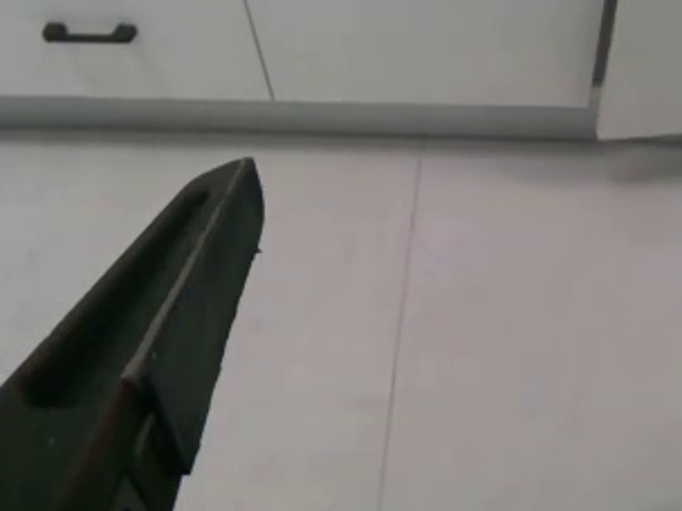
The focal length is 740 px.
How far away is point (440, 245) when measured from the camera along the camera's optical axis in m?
0.88

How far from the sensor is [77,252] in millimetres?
953

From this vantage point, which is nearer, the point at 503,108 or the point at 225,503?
the point at 225,503

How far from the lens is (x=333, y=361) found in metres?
0.81

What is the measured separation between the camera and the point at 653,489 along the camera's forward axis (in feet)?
2.21

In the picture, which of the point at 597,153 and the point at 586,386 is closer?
the point at 586,386

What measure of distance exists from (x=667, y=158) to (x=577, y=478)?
0.46 meters

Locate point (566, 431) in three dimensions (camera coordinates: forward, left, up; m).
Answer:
(0.721, -0.226, -0.178)

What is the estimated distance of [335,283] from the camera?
2.855ft

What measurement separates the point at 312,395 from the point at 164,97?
0.41 m

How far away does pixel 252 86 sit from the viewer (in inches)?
35.58

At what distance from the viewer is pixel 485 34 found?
0.78 metres

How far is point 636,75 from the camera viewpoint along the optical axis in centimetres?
79.0

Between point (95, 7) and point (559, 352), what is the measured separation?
2.063 ft

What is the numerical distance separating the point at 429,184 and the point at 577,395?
33.6 cm

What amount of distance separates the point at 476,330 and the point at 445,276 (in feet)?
0.27

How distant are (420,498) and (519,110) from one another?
0.49 m

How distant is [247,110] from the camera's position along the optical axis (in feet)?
3.29

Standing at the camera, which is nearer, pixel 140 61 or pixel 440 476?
pixel 440 476

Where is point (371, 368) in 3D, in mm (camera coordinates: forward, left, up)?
(797, -35, -120)

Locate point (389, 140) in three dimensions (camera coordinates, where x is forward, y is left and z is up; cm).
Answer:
(99.7, -6.7, 15.7)
